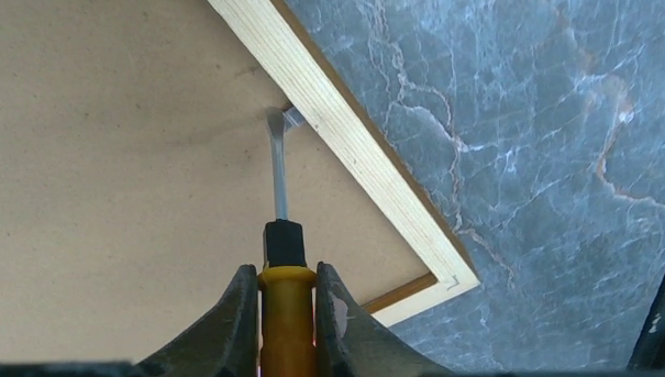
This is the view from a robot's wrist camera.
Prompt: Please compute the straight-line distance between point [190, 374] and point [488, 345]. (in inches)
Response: about 10.5 in

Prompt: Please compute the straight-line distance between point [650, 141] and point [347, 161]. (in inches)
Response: about 5.2 in

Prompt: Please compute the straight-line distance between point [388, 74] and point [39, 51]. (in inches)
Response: about 4.8 in

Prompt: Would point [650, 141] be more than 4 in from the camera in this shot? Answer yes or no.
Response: yes

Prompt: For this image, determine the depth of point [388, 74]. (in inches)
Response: about 7.2 in

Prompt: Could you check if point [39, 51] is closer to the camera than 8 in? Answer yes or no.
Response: yes

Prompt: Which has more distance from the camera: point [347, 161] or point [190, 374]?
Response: point [347, 161]

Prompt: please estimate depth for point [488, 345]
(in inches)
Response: about 11.6 in

